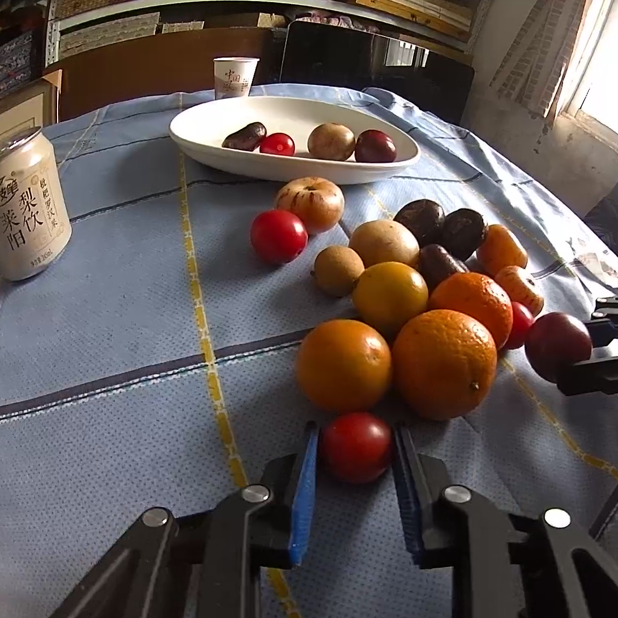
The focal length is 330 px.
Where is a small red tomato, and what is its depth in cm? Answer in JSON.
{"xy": [357, 447], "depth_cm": 10.5}
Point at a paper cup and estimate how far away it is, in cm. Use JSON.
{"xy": [234, 77], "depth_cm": 34.4}
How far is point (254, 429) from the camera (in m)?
0.125
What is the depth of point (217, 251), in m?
0.181
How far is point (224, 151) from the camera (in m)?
0.192
